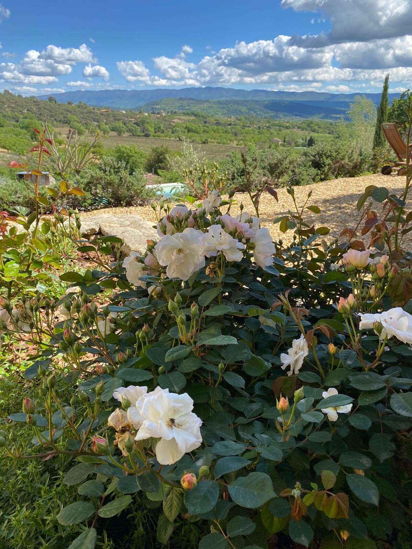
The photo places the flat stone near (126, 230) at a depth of 16 ft.
